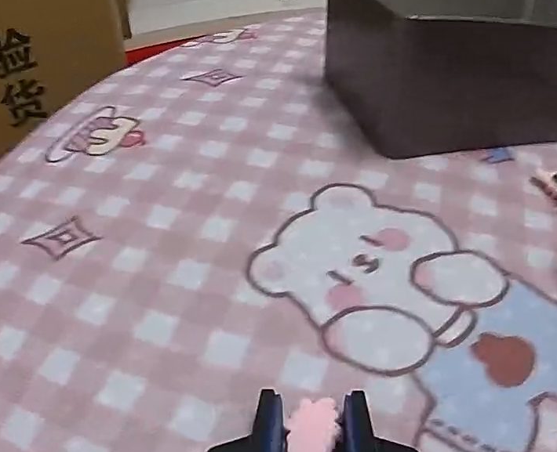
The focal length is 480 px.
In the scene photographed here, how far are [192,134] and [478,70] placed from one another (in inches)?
5.33

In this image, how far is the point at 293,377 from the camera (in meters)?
0.133

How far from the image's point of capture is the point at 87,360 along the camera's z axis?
13.8 centimetres

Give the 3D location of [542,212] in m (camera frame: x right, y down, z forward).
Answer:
(0.112, -0.008, 0.187)

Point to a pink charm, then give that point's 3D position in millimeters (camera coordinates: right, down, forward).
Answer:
(311,439), at (8, 54, 115)

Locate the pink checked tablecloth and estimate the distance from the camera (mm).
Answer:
[154, 273], 164 mm

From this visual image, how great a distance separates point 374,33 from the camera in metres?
0.196

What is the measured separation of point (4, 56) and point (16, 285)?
0.899 metres

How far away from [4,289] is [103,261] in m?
0.041

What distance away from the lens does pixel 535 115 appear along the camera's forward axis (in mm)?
214

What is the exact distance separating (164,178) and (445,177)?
0.400 ft

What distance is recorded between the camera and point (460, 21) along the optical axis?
0.173m

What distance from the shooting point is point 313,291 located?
0.157 metres

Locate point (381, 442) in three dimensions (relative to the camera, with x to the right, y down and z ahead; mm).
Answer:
(21, 44, 91)

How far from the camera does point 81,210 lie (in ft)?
0.630

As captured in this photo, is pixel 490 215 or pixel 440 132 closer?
pixel 490 215

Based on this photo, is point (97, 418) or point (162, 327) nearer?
point (97, 418)

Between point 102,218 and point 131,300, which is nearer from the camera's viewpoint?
point 131,300

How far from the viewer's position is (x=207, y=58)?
0.303 meters

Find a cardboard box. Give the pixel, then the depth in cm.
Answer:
(20, 40), 82.9 cm
